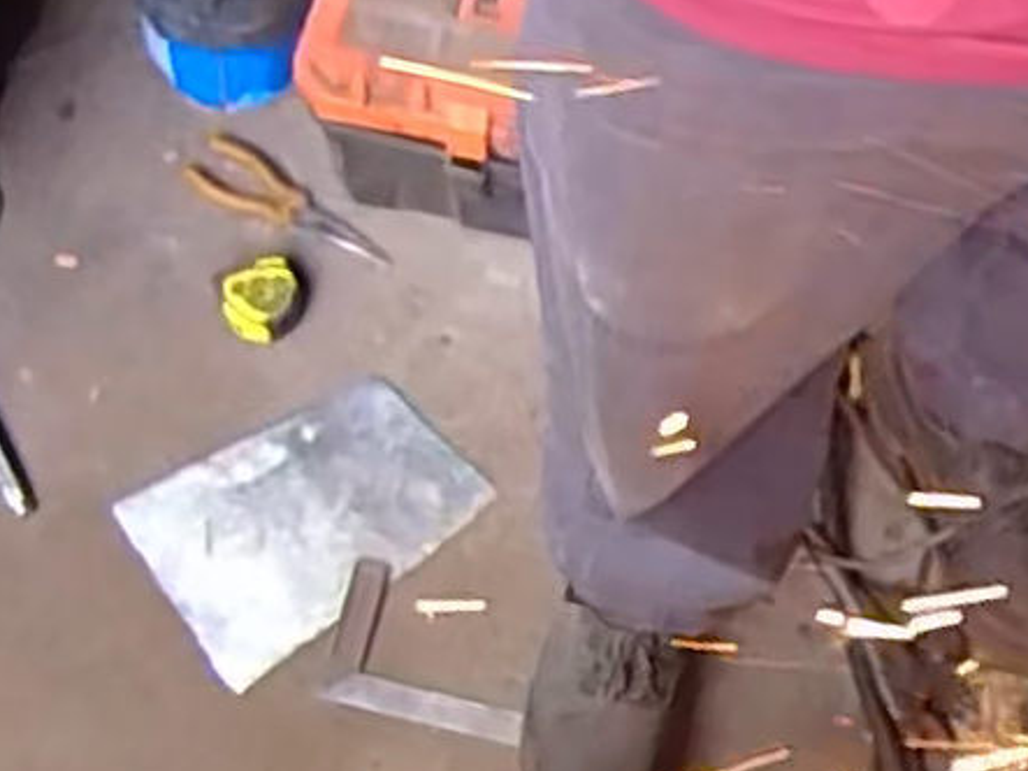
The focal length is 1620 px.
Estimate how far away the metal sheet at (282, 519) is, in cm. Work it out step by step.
Endpoints: (171, 606), (438, 430)
Physical size ~ 26.0 cm
Size in the image = sqrt((438 - 171)**2 + (606 - 430)**2) = 320 px
Depth = focal length * physical size / size in the image = 1620 * 26.0 / 320 = 131.6 cm
